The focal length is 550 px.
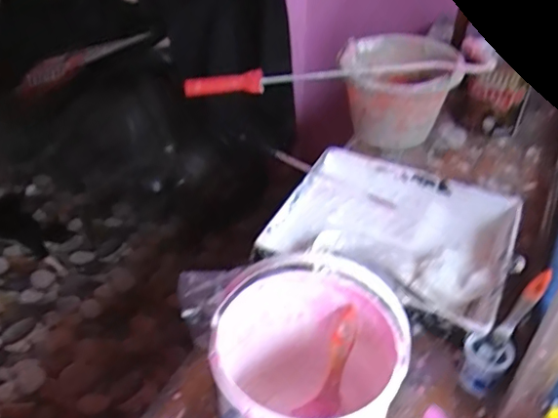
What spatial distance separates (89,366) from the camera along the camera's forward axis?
159.9 centimetres

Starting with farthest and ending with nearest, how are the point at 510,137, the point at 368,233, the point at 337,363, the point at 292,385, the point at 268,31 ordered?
1. the point at 268,31
2. the point at 510,137
3. the point at 368,233
4. the point at 292,385
5. the point at 337,363

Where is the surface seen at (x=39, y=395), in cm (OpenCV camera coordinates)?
(-67.3, 52.2, 154.3)

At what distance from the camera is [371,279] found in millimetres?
467

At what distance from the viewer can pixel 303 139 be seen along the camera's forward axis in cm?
183.3

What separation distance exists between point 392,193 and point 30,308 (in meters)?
1.330

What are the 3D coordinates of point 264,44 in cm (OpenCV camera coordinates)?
(-3.8, -44.2, 147.5)

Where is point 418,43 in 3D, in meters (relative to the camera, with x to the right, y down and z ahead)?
(0.299, -0.353, 1.171)

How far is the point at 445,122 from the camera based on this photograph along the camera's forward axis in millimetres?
1236

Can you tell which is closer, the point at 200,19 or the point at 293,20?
the point at 200,19

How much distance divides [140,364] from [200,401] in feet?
3.230

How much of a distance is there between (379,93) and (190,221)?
1.121 metres

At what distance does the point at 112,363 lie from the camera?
1.610 m

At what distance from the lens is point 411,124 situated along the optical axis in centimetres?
110.8

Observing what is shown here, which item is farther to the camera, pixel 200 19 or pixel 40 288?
pixel 40 288

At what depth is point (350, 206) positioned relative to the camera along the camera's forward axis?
37.07 inches

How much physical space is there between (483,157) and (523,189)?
0.368 feet

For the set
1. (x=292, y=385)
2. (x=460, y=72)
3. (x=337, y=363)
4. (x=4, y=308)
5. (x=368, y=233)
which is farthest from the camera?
(x=4, y=308)

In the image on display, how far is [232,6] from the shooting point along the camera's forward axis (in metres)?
1.460

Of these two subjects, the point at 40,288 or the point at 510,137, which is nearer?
the point at 510,137

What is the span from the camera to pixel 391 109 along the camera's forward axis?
3.515 ft

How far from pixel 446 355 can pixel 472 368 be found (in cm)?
5.6

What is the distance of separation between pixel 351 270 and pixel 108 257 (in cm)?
170.3
